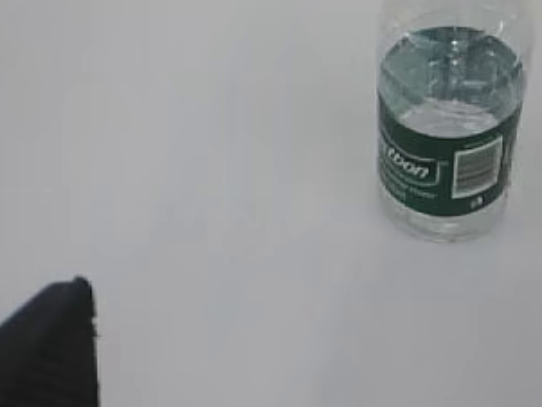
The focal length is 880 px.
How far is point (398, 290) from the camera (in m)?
0.379
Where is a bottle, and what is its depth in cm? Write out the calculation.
Position in the image: (452, 58)
Edges: (377, 43), (531, 48)
Apparent size = sqrt((531 - 377)**2 + (48 - 43)**2) = 154 px
Physical size ~ 5.7 cm
Depth = focal length * physical size / apparent size = 880 * 5.7 / 154 = 32.6 cm
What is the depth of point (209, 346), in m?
0.366
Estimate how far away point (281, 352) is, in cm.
36.2
